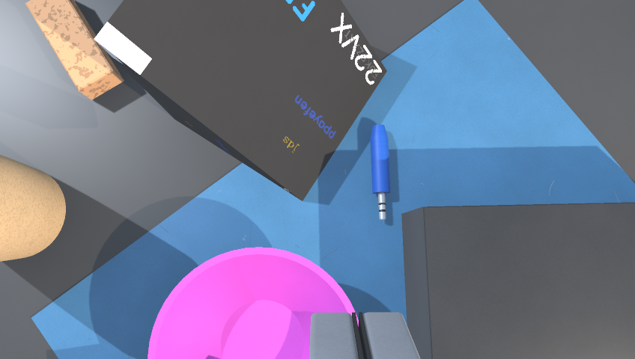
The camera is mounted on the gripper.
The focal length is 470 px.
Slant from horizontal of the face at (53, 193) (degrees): 86°
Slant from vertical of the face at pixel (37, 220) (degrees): 3°
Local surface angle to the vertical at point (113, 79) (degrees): 0°
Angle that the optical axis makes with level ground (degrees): 82°
